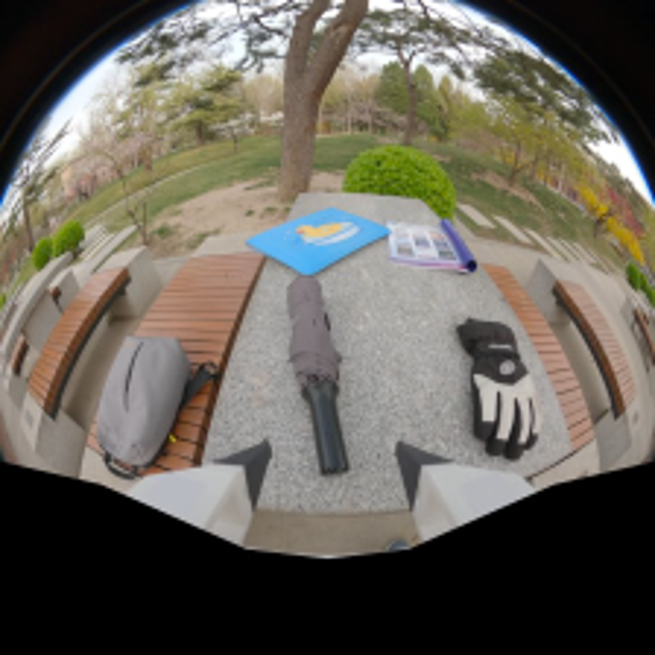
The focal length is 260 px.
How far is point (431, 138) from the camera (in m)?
3.705
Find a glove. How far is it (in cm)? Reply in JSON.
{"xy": [507, 407], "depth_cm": 27.3}
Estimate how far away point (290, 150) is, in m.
2.281
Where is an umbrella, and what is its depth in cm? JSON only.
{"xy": [314, 361], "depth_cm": 32.8}
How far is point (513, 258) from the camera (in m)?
2.101
